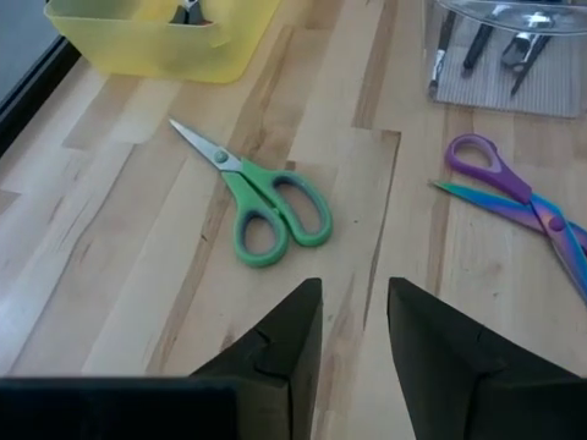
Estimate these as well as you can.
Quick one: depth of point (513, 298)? around 23.9 cm
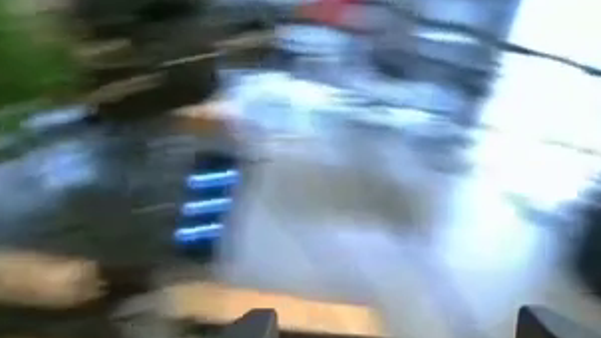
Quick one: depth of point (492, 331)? around 272.3 cm
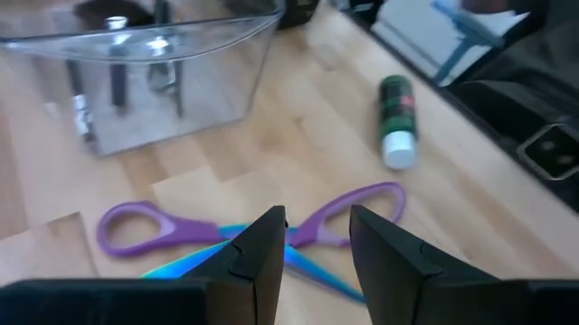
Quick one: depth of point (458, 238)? around 22.8 cm
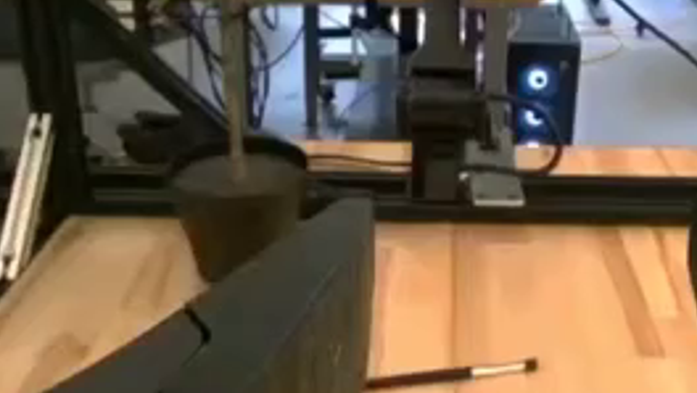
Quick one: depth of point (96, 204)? around 87.9 cm
